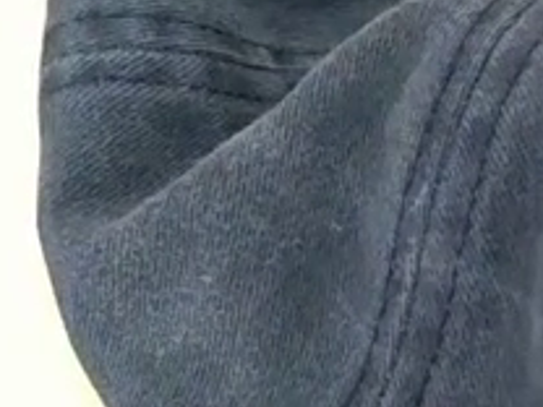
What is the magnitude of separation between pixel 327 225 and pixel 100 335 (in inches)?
1.59

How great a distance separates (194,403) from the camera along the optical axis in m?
0.13

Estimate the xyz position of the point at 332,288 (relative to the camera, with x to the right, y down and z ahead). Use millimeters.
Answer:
(9, 12, 125)

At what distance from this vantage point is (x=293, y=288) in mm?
127

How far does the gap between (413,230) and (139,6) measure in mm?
71

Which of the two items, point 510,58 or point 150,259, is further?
point 150,259

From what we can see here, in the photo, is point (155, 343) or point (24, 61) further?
point (24, 61)

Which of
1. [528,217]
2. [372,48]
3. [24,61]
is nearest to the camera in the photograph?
[528,217]

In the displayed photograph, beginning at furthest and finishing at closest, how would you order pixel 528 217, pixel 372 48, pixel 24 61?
pixel 24 61 → pixel 372 48 → pixel 528 217

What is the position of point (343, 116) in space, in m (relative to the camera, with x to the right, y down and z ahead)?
(0.011, -0.013, 0.129)

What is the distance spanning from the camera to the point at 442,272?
11.4 cm

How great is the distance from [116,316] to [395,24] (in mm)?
62

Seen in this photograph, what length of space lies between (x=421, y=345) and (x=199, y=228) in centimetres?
4.0

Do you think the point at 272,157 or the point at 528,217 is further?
the point at 272,157

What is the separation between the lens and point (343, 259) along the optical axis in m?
0.12

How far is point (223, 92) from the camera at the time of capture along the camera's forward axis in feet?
0.52

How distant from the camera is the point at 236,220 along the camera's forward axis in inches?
5.22

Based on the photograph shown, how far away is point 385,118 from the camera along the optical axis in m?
0.13

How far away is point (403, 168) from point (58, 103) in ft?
0.22

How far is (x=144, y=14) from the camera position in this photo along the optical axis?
161 millimetres

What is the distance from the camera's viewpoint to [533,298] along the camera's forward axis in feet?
0.35

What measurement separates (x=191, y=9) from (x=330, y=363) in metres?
0.07

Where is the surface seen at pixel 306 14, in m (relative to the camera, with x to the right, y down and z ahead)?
(0.008, -0.036, 0.168)
